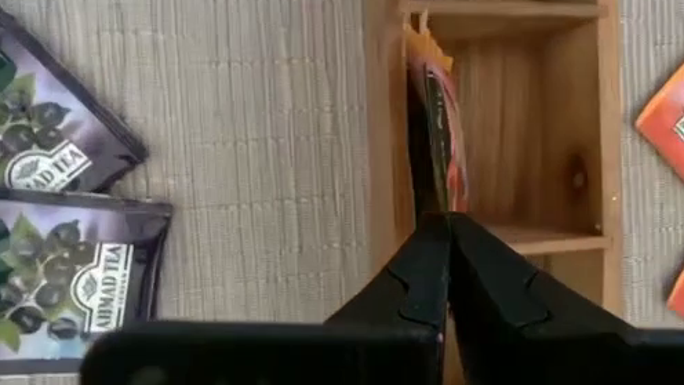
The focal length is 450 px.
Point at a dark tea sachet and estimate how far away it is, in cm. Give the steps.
Position in the image: (55, 253)
Edge pixels: (59, 193), (59, 371)
Span in the image = 371 − 193 = 178 px
Physical span ≈ 6.0 cm
Distance from the camera = focal length × physical span ÷ span in the image = 450 × 6.0 ÷ 178 = 15.2 cm
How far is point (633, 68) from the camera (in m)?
0.202
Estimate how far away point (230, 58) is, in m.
0.166
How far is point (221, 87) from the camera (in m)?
0.165
